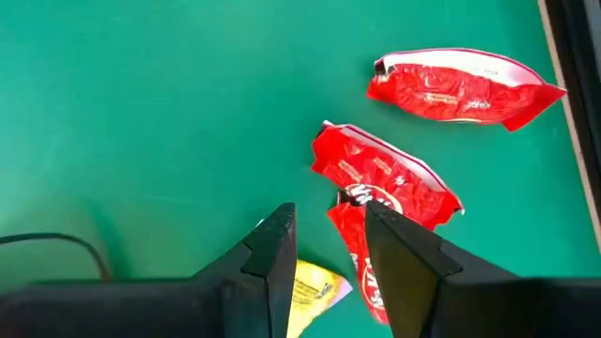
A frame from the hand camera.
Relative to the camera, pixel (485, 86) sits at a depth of 5.9 inches.
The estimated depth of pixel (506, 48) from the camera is 6.4 inches.
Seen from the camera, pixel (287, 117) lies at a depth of 6.5 inches.
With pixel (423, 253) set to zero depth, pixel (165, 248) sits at 4.2 inches.
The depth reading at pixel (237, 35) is 6.1 inches.
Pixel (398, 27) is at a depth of 6.2 inches.
